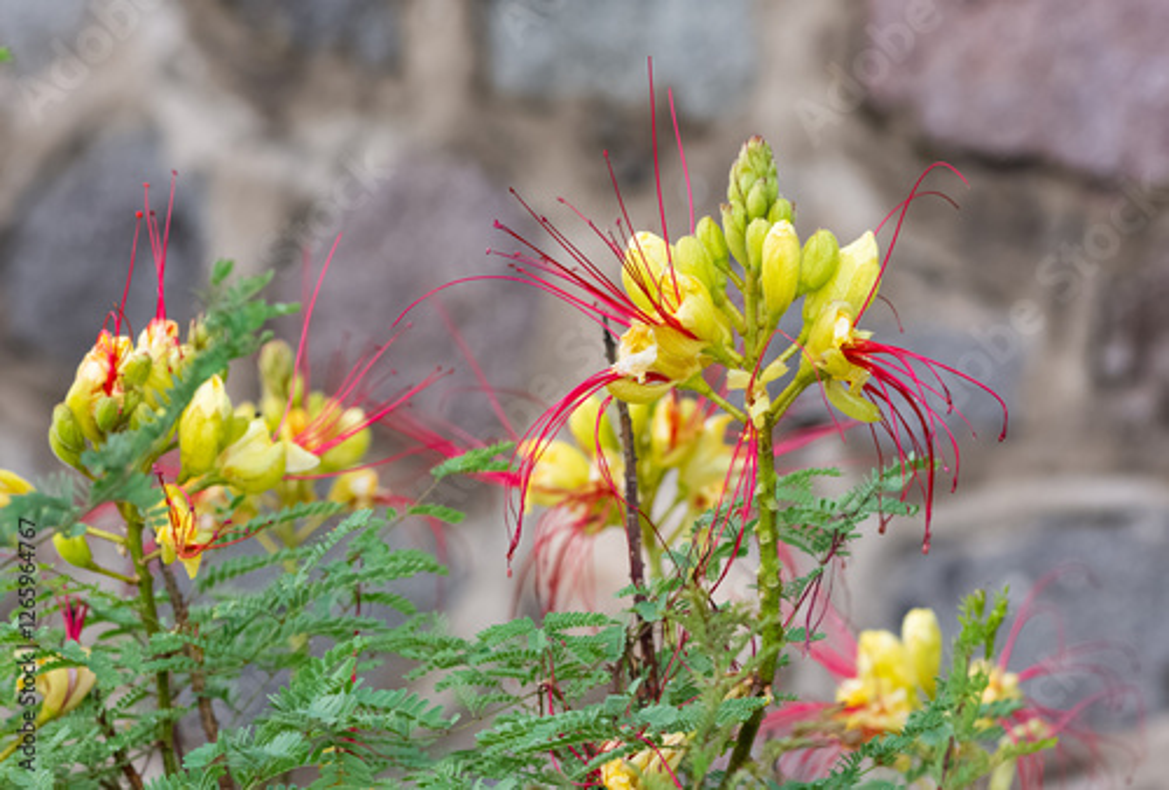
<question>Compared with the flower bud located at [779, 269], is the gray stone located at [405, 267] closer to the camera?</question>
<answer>no</answer>
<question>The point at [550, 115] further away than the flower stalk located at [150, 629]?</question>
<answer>yes</answer>
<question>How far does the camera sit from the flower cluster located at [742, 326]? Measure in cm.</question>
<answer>47.8 cm</answer>
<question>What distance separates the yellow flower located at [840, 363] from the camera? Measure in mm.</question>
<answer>462 mm</answer>
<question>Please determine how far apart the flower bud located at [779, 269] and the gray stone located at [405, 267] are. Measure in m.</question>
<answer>0.546 m</answer>
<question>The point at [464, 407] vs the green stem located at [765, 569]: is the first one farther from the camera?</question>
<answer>yes</answer>
